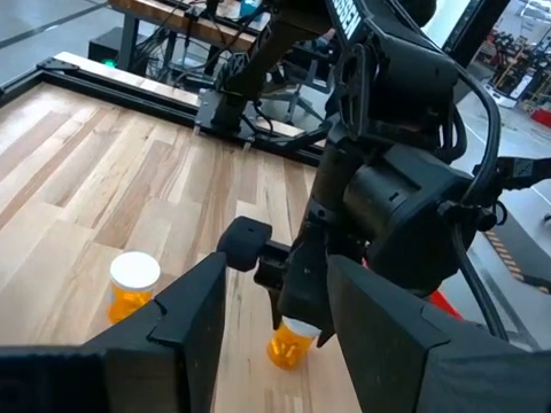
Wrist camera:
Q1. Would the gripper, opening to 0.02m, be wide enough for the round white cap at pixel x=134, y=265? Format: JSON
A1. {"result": false}

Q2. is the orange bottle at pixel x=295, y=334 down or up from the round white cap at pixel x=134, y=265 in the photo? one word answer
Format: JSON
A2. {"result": "down"}

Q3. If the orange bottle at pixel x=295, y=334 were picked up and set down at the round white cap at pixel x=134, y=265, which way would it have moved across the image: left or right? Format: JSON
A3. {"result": "left"}

